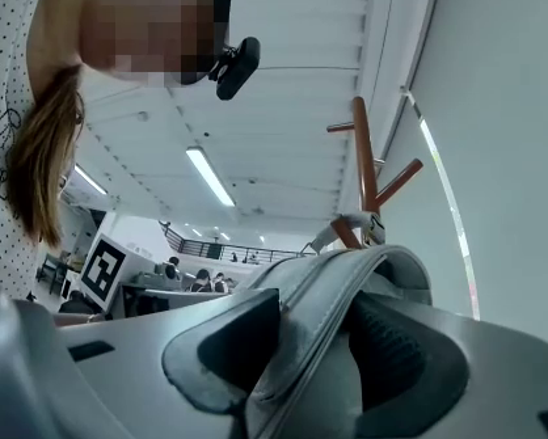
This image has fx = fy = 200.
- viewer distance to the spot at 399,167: 47.3 inches
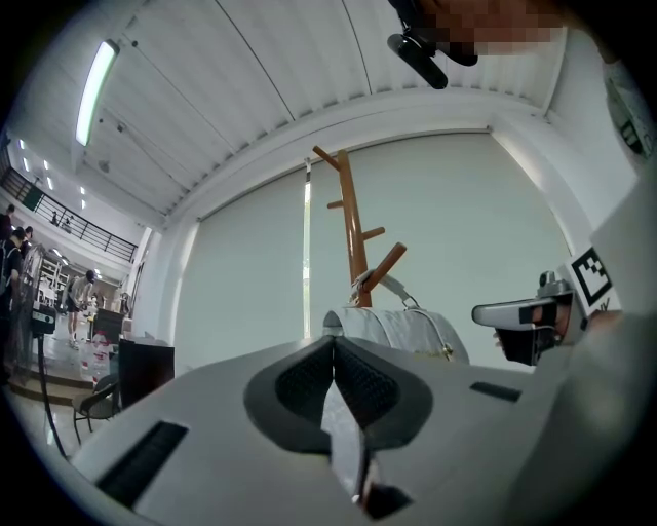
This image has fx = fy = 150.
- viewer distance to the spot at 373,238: 31.6 inches
